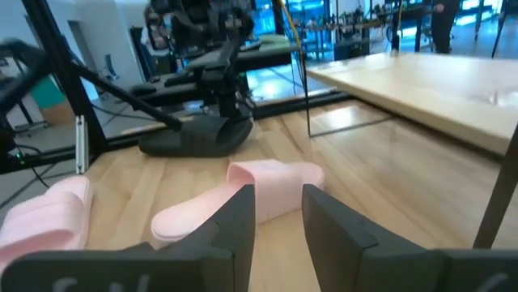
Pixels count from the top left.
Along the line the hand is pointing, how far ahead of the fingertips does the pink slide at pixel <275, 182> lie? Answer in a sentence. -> The gripper's remaining advance to be level with the pink slide at pixel <275, 182> is 21 centimetres.
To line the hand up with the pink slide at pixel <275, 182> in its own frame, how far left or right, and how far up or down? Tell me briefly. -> Move 1 centimetre to the right and 11 centimetres down.
